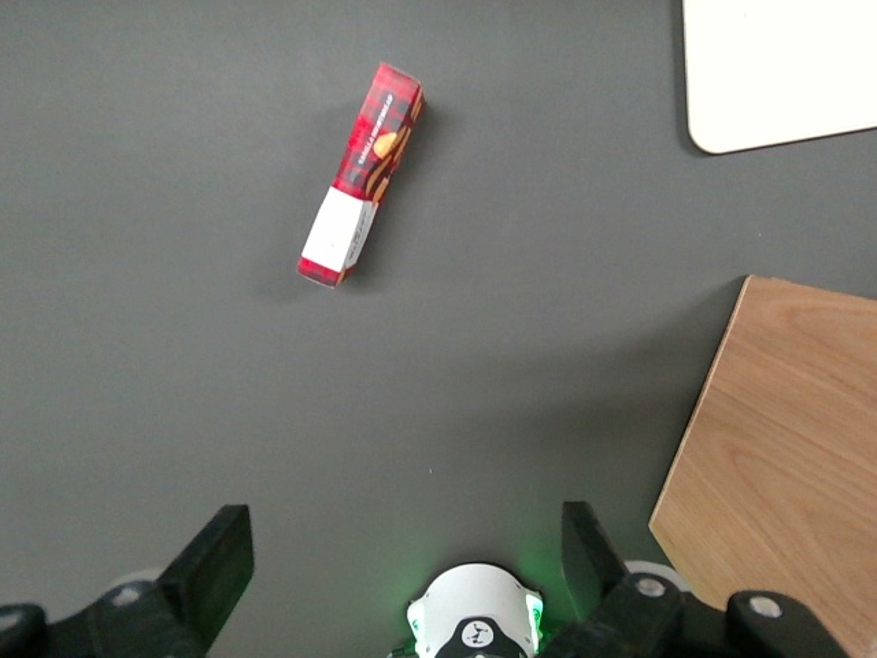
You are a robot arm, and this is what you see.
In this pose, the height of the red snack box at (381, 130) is 0.099m.
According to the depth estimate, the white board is 0.564m from the camera.
